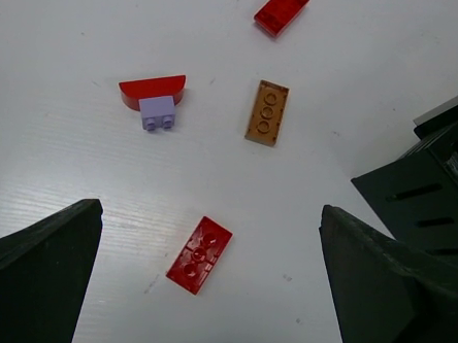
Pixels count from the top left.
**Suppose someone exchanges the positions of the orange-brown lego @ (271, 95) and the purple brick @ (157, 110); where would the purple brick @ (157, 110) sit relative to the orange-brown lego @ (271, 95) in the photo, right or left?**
Right

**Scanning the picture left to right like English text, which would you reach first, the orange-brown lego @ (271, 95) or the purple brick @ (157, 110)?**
The purple brick

